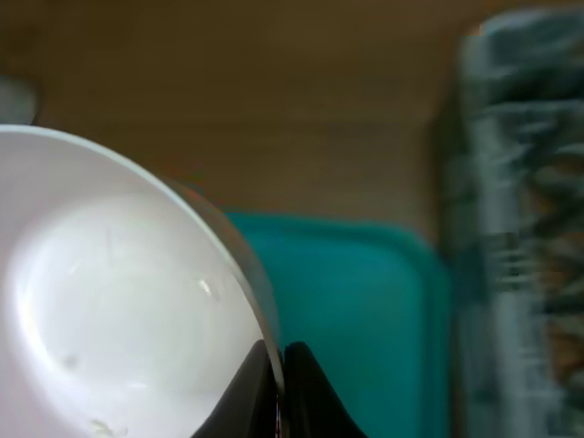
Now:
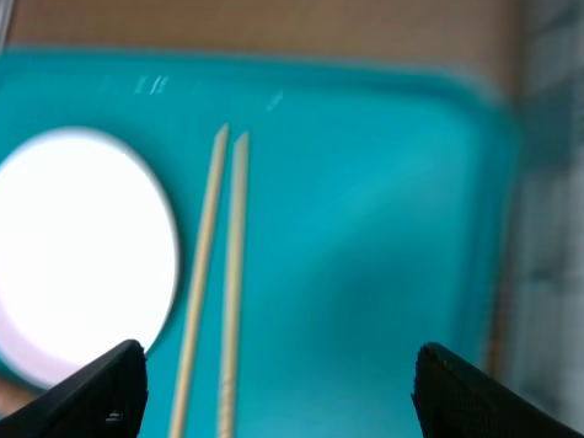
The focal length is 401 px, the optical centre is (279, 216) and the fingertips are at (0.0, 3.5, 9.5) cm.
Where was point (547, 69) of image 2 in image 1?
[460, 231]
